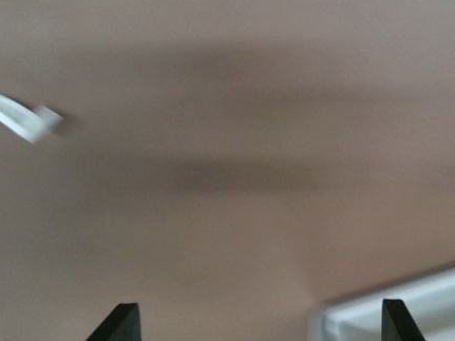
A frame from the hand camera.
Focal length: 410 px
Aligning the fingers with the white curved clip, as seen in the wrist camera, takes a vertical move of 7.2 cm up.
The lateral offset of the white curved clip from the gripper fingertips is 21.9 cm to the left.
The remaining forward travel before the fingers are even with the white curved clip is 19.9 cm.
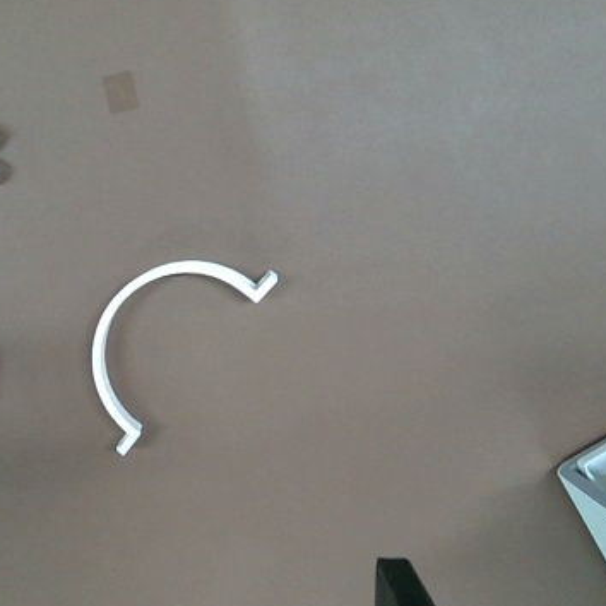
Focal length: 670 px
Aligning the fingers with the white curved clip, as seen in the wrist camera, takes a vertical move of 5.7 cm up.
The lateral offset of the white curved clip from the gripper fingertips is 3.1 cm to the right.
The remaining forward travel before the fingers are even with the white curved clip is 38.0 cm.
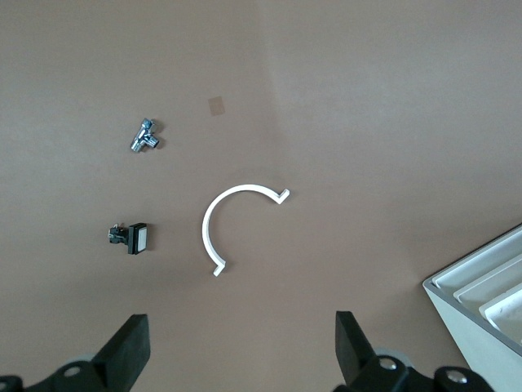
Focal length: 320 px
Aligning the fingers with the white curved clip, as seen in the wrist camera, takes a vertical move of 4.8 cm up.
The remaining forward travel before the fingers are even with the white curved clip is 39.4 cm.
